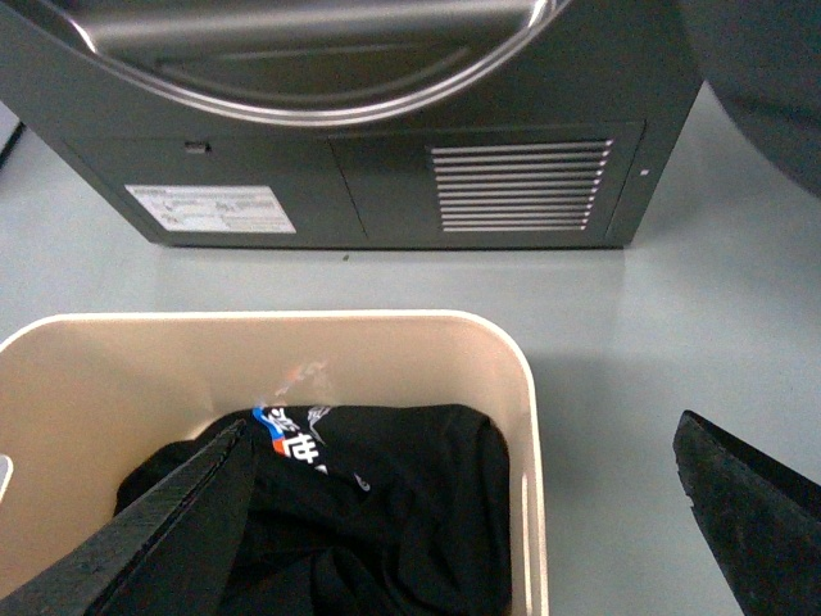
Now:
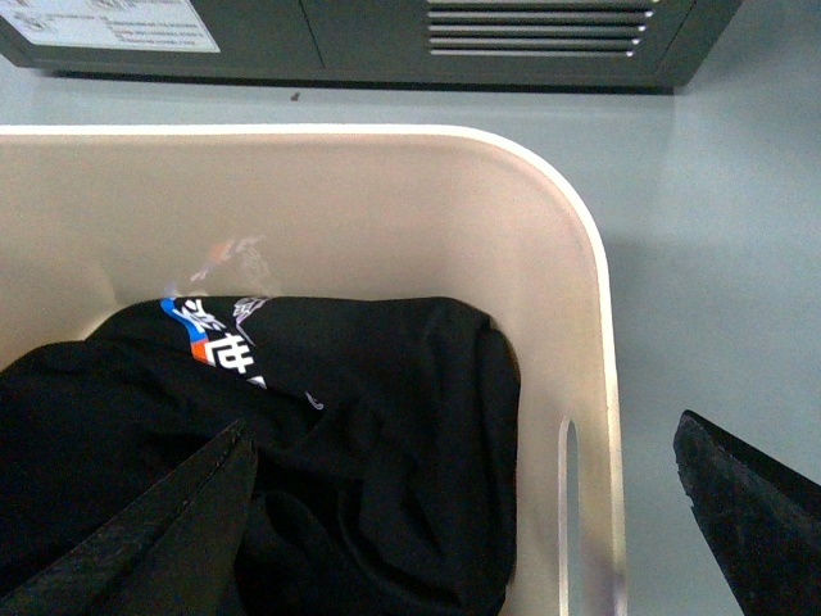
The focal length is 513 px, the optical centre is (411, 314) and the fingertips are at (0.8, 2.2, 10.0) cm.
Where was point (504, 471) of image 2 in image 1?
[501, 526]
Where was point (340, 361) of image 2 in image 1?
[383, 452]
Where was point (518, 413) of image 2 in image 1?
[509, 483]
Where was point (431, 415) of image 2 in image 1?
[449, 489]
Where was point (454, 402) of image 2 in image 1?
[465, 478]
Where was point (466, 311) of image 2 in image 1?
[472, 413]
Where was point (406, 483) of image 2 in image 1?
[432, 540]
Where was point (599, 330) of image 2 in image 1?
[532, 422]
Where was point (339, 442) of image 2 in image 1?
[382, 513]
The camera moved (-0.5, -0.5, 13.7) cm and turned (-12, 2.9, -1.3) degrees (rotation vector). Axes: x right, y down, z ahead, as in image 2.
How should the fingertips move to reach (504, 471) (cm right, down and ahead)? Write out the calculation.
Same point in image 1: (501, 526)
Lens distortion: small
Corrected for the turn = (501, 526) rotated by (12, -2.9, 1.3) degrees = (466, 409)
Shift in y = 409 - 471 = -62 px
Pixels from centre = 409 - 314 = 95 px
Depth = (focal length * move down - pixels from centre * move ahead) / shift = (513 * (-0.5) - 95 * 13.7) / (-62) = (-256.5 - 1301.5) / (-62) = -1558 / (-62) = 25.1 cm
Right of the camera = (x - centre x) * depth / focal length = (504 - 411) * 25.1 / 513 = 4.6 cm
Down from the camera = (y - centre y) * depth / focal length = (471 - 314) * 25.1 / 513 = 7.7 cm
Offset = (right, down, depth) - fingertips = (4.6, 7.7, 25.1) - (0.8, 2.2, 10.0) = (3.8, 5.5, 15.1) cm
Is that point where the fingertips would close? no
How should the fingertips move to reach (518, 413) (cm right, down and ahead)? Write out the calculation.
Same point in image 1: (509, 483)
Lens distortion: small
Corrected for the turn = (509, 483) rotated by (12, -2.9, 1.3) degrees = (476, 371)
Shift in x = 476 - 518 = -42 px
Pixels from centre = 476 - 411 = 65 px
Depth = (focal length * move right - pixels from centre * move ahead) / shift = (513 * (-0.5) - 65 * 13.7) / (-42) = (-256.5 - 890.5) / (-42) = -1147 / (-42) = 27.3 cm
Right of the camera = (x - centre x) * depth / focal length = (518 - 411) * 27.3 / 513 = 5.7 cm
Down from the camera = (y - centre y) * depth / focal length = (413 - 314) * 27.3 / 513 = 5.3 cm
Offset = (right, down, depth) - fingertips = (5.7, 5.3, 27.3) - (0.8, 2.2, 10.0) = (4.9, 3.1, 17.3) cm
Is that point where the fingertips would close? no
